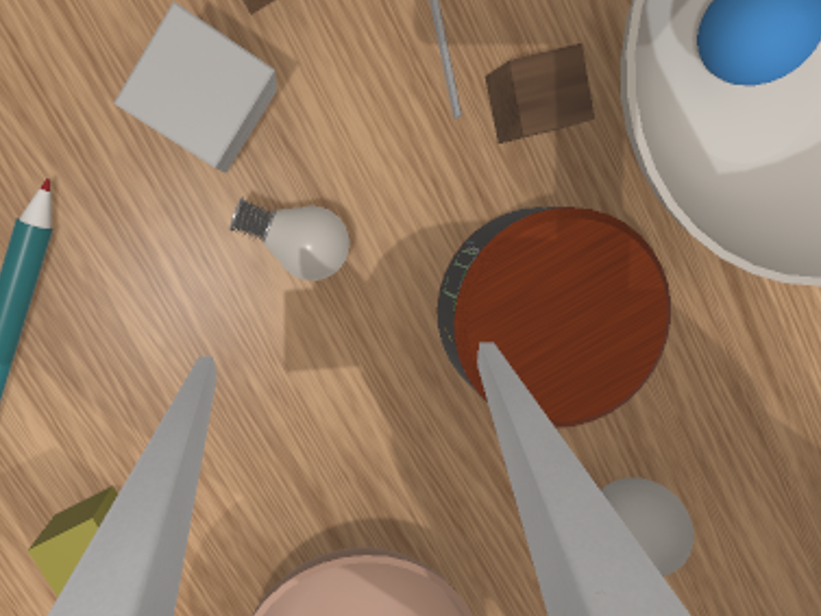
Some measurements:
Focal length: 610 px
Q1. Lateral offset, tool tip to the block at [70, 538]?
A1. Probably 10.2 centimeters left.

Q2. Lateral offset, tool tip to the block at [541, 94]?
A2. Probably 7.4 centimeters right.

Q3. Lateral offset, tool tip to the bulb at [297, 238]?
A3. Probably 1.5 centimeters left.

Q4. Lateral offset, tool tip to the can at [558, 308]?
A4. Probably 8.1 centimeters right.

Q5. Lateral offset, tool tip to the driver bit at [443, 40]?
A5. Probably 4.3 centimeters right.

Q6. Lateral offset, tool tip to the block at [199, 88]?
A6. Probably 4.5 centimeters left.

